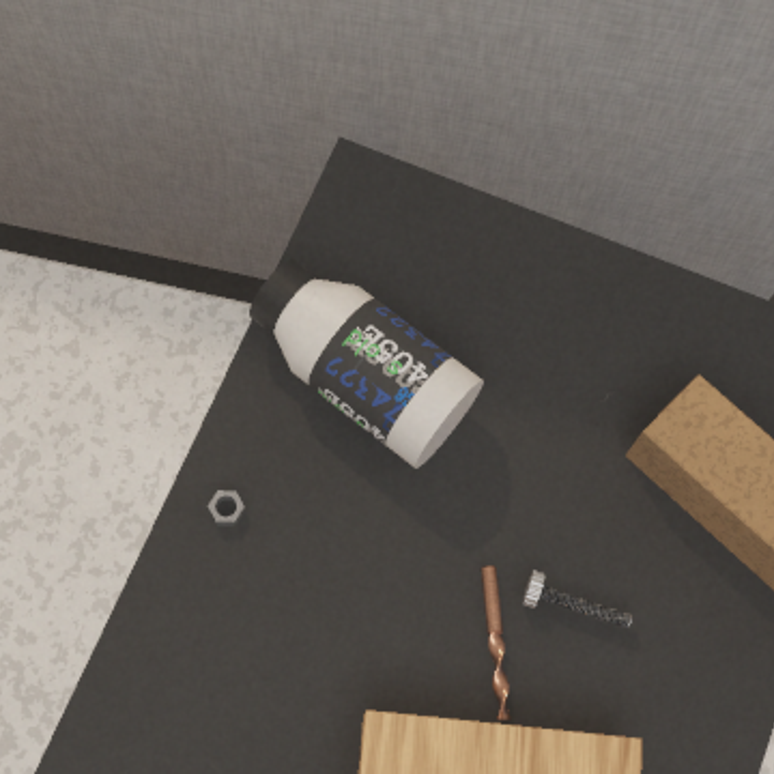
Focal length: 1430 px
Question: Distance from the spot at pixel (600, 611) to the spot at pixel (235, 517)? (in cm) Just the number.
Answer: 14.9

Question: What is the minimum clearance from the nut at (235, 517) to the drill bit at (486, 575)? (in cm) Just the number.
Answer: 9.8

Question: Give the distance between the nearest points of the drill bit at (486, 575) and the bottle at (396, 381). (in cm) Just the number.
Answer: 4.7

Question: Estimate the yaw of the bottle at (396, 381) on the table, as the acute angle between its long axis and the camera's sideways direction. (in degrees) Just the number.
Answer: 39

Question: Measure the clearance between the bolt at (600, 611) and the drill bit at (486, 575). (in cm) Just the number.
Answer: 0.9

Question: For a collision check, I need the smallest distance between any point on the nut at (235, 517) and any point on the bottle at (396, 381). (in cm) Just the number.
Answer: 5.2

